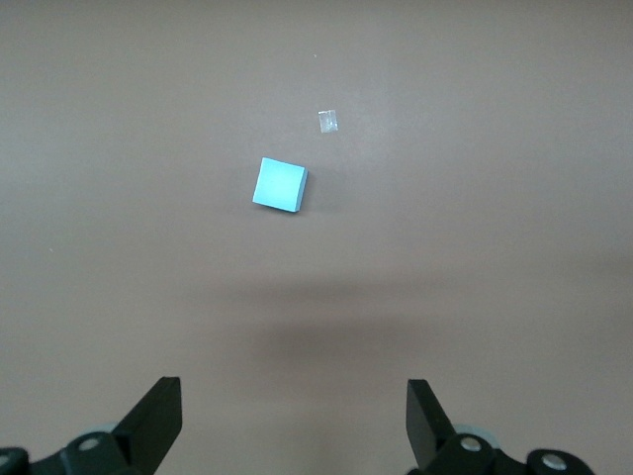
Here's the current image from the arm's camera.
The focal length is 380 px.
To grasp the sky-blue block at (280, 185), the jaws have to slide left.
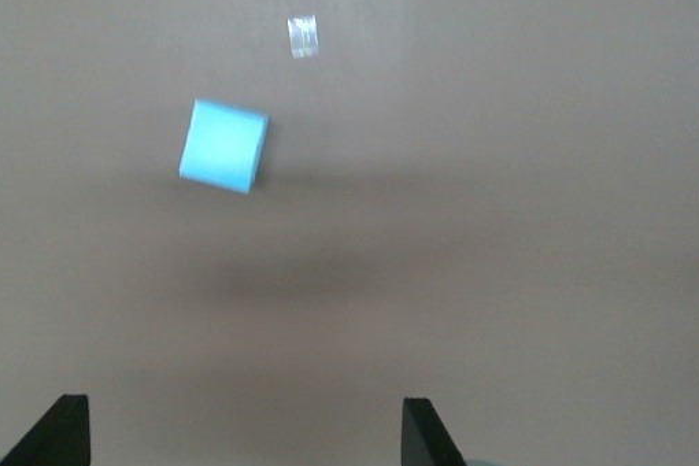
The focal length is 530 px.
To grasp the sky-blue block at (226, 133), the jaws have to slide left.
